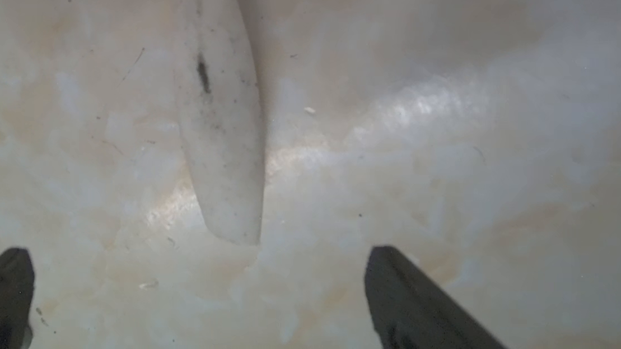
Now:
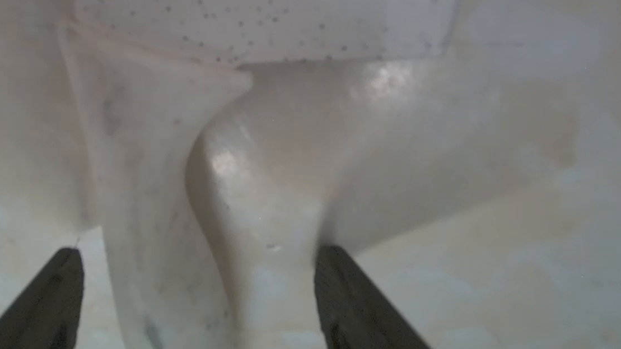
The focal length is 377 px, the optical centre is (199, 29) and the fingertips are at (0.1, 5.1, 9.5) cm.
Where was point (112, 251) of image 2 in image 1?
[180, 0]
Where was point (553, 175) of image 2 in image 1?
out of view
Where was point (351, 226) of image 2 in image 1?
[359, 37]
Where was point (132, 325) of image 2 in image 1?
[187, 65]
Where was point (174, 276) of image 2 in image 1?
[222, 26]
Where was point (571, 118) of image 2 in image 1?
out of view
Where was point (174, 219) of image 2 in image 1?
out of view
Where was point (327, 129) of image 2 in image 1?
out of view
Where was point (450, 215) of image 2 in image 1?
[440, 26]
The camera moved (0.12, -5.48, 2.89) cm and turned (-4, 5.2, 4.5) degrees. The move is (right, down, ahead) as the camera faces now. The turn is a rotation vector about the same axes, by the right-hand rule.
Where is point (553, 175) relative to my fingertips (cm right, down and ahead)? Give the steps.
In image 1: out of view, so can't triangulate
Depth by eye: about 8.1 cm
Right of the camera: about 7.6 cm
Down from the camera: about 2.9 cm
Offset = (right, down, depth) - fingertips = (7.6, 2.9, 8.1) - (0.1, 5.1, 9.5) = (7.5, -2.2, -1.4) cm
Between the fingers? no
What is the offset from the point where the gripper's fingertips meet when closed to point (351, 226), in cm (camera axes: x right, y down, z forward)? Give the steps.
In image 1: (359, 37)
Lens distortion: small
With the camera's turn undone = (359, 37) rotated by (4, -5.2, -4.5) degrees = (319, 0)
Disparity in y = 0 - 226 = -226 px
Pixels from centre = 0 - 29 = -29 px
Depth = (focal length * move down - pixels from centre * move ahead) / disparity = (377 * (-5.48) - (-29) * 2.89) / (-226) = (-2065.96 - (-83.81)) / (-226) = -1982.15 / (-226) = 8.8 cm
Right of the camera: about 3.6 cm
Down from the camera: about 4.3 cm
Offset = (right, down, depth) - fingertips = (3.6, 4.3, 8.8) - (0.1, 5.1, 9.5) = (3.5, -0.8, -0.7) cm
Between the fingers? maybe
